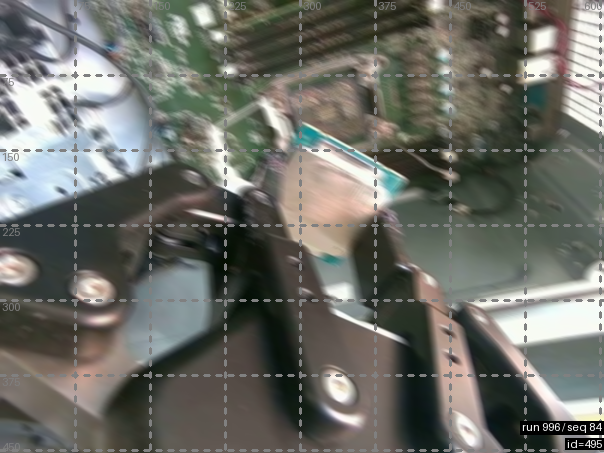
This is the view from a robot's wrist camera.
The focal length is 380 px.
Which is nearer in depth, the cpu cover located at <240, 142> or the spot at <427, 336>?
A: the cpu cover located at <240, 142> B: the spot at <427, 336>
B
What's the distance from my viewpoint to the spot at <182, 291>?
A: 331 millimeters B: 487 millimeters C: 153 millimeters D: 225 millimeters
A
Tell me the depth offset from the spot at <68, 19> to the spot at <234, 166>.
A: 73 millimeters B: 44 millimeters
A
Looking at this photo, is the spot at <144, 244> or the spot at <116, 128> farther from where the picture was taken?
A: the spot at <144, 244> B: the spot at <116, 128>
B
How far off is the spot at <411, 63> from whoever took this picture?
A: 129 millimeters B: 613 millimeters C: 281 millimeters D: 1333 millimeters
C
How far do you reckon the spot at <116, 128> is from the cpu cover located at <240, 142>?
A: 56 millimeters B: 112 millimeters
B
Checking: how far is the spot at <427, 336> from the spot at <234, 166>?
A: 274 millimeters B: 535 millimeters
A
